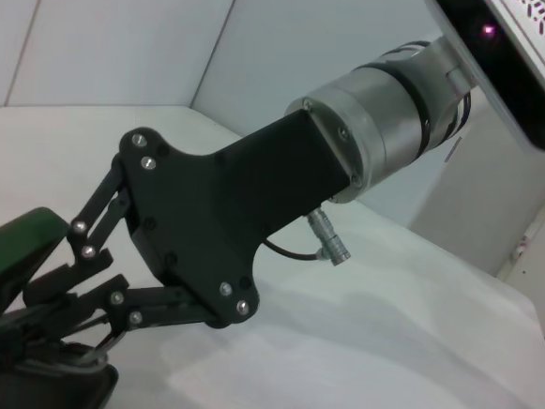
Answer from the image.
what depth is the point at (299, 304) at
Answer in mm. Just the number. 466
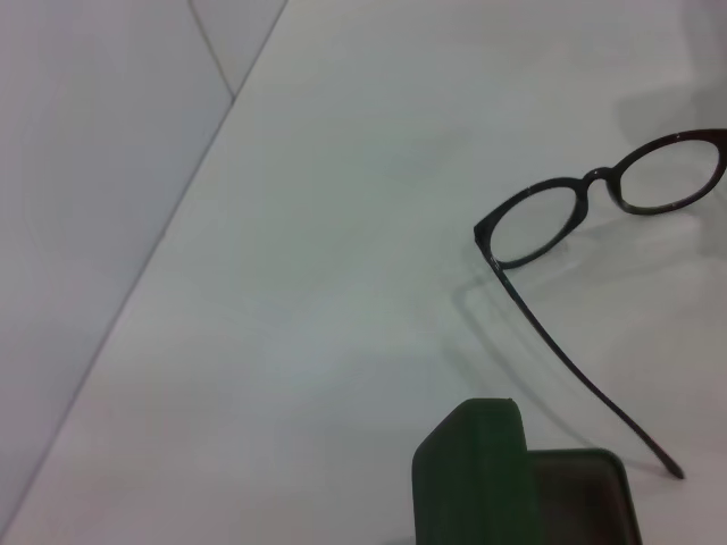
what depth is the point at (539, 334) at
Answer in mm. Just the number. 361
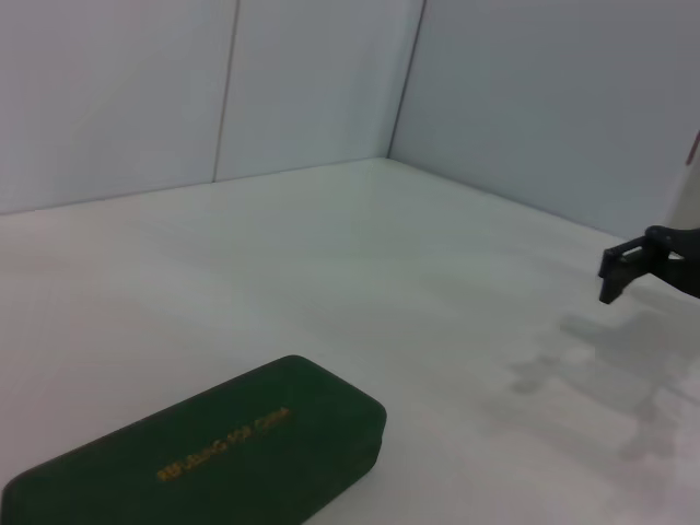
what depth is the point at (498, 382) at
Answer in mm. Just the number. 436
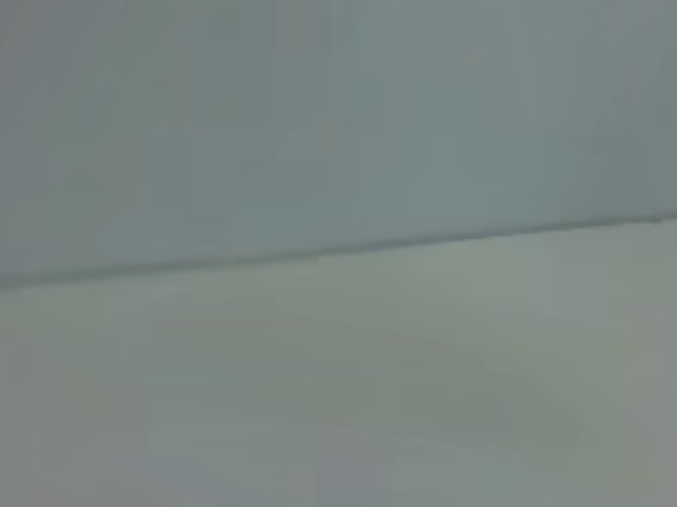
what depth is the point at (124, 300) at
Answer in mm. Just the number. 381
